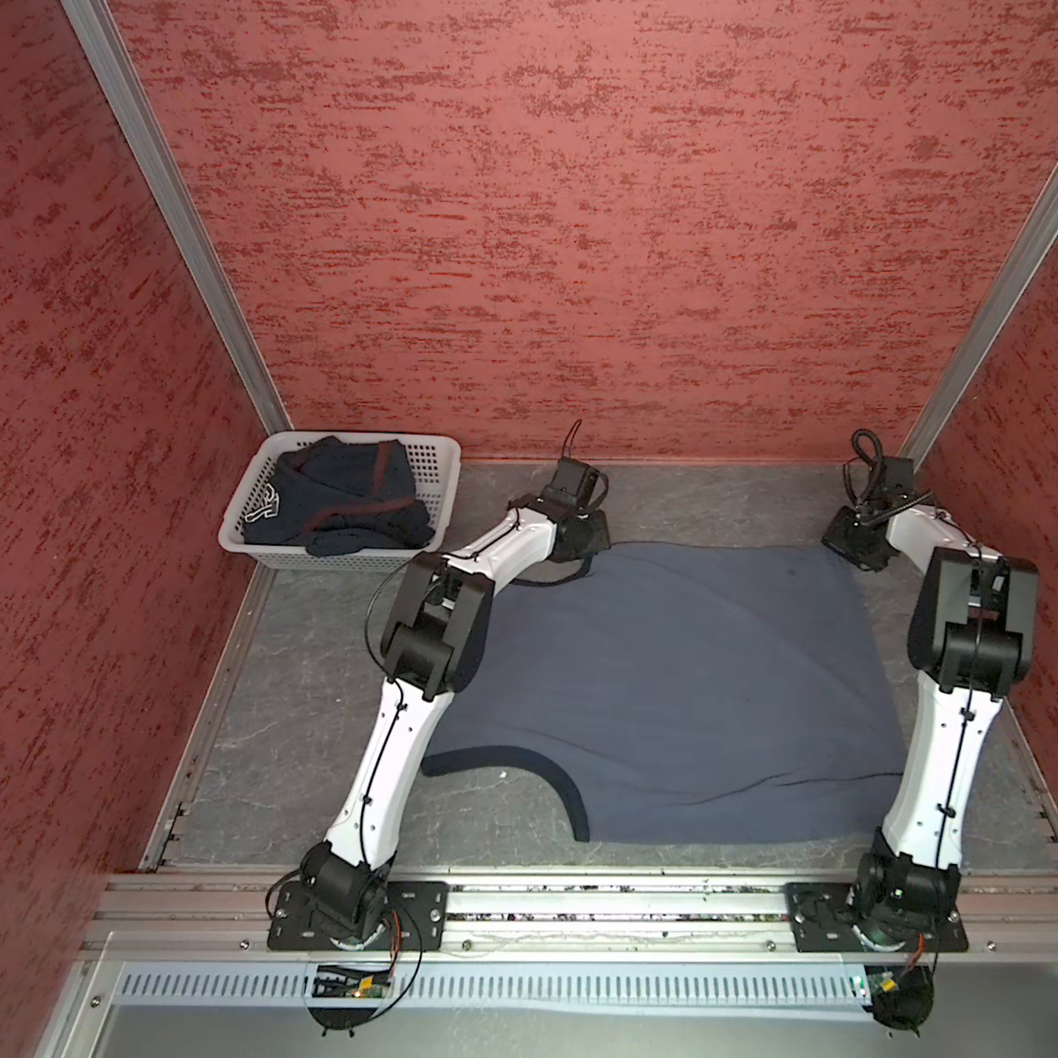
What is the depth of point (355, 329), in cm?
104.5
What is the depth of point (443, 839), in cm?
81.2
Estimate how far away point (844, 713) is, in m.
0.936
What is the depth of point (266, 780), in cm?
85.7
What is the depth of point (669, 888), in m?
0.785
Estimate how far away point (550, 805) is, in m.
0.839
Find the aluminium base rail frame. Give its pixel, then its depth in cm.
(1052, 919), 77.6 cm
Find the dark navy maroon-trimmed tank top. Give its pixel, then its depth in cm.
(329, 495), 107.0 cm
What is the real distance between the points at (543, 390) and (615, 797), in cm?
67.4
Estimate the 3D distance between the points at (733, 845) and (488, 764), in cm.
33.2
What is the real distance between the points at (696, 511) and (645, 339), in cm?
32.4
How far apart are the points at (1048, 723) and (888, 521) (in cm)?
40.1
